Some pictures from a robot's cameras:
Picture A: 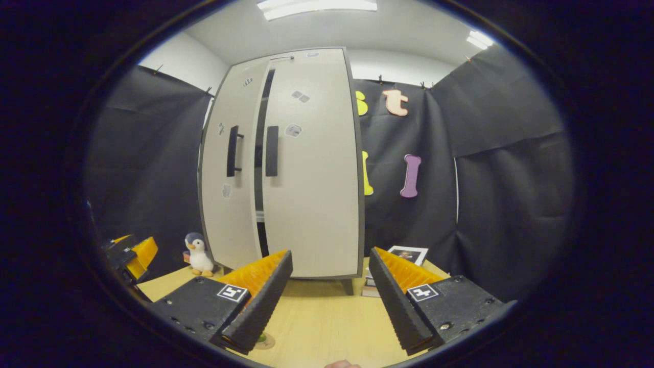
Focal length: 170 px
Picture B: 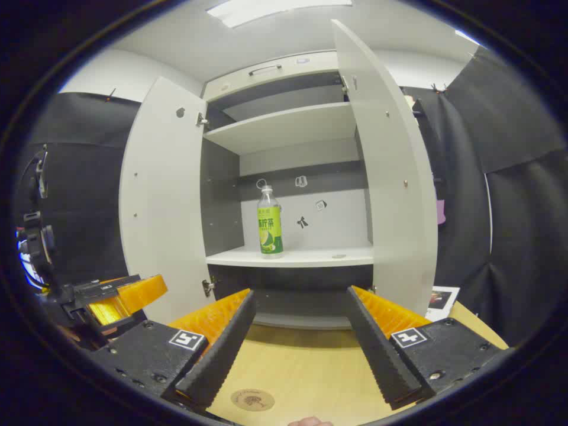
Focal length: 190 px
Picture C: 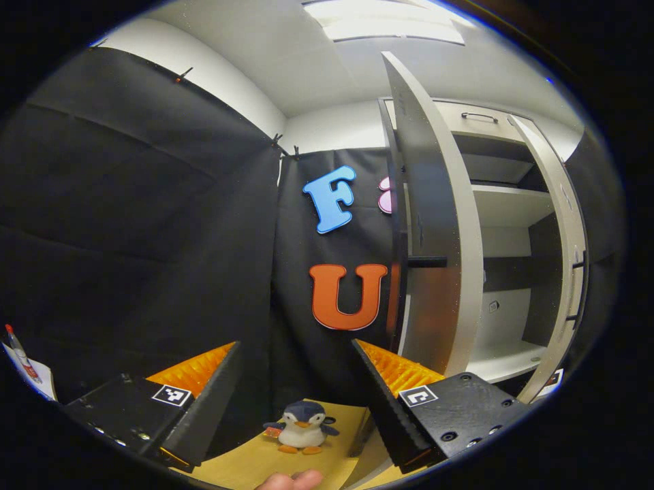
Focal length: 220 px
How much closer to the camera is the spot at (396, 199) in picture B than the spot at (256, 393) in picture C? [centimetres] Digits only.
44.3
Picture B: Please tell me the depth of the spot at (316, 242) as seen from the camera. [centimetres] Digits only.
71.3
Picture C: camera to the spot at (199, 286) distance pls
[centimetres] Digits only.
54.4
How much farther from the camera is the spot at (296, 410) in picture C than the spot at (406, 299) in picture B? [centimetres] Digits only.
19.2
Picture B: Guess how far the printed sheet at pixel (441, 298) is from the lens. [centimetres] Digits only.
39.8
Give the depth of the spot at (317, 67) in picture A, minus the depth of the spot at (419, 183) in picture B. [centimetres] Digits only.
28.5
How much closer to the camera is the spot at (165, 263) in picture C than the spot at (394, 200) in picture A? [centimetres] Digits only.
43.8
